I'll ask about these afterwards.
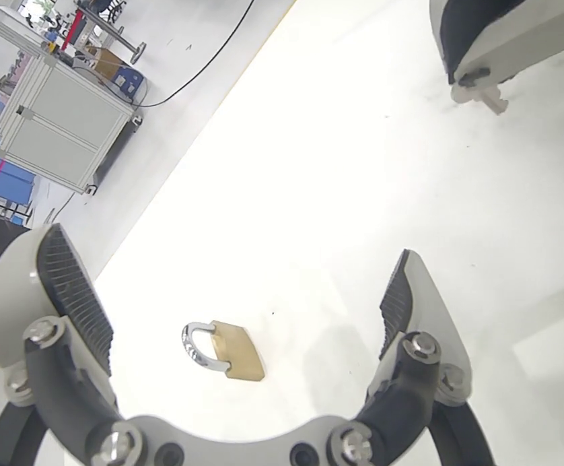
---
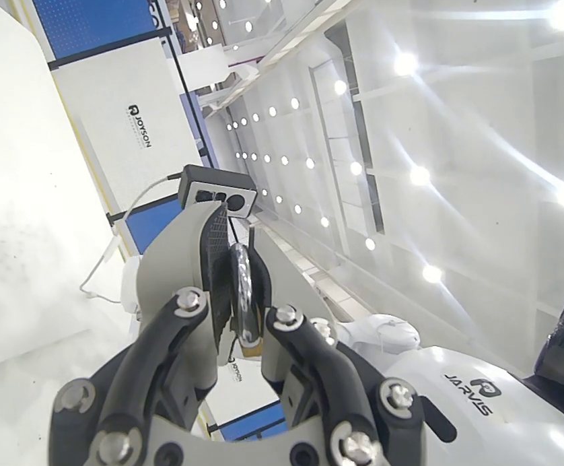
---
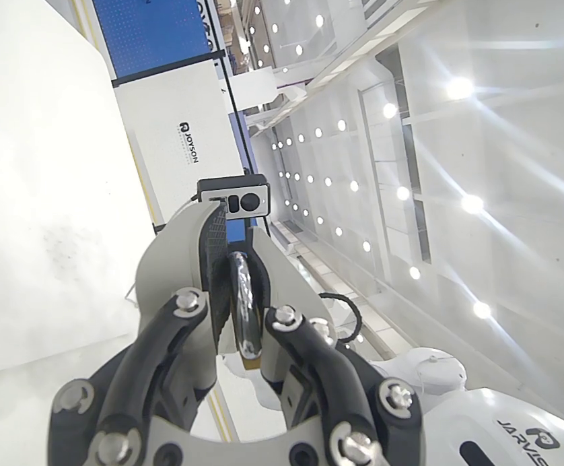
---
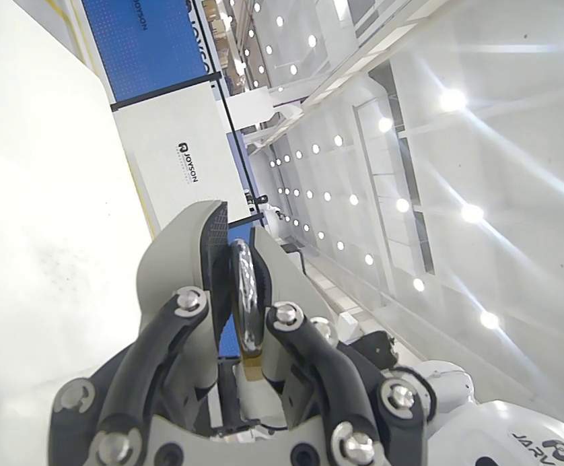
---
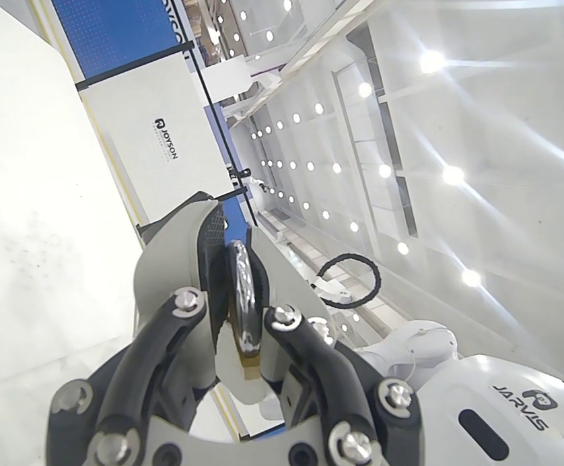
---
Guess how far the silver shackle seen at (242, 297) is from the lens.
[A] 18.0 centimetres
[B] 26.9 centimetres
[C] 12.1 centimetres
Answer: C
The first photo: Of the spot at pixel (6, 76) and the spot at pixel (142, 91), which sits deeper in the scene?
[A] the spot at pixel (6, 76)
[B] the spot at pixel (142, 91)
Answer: B
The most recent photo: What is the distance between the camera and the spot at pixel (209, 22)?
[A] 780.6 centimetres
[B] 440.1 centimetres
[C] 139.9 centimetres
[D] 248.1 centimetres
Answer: A
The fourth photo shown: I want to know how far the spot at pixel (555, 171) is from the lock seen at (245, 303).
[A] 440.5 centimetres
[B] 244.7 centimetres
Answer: A
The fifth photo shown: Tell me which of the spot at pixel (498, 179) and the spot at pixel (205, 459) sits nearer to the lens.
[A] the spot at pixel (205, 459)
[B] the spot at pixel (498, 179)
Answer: A
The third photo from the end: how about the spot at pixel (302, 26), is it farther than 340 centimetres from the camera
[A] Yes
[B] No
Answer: A
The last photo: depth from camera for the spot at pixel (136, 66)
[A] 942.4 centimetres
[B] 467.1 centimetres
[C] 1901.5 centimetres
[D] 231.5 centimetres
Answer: D
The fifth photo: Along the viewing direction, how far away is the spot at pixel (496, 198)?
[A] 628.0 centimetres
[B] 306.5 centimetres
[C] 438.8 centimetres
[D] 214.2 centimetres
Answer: C
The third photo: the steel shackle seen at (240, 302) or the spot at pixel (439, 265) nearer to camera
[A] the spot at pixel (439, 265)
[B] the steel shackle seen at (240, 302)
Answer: B
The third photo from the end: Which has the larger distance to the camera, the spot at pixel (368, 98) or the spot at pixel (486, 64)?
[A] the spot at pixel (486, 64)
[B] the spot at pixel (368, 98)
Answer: B
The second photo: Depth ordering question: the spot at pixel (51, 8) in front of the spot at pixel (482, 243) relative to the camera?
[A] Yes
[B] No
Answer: A
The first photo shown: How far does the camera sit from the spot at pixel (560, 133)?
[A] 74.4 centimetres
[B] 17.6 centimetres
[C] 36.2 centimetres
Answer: B
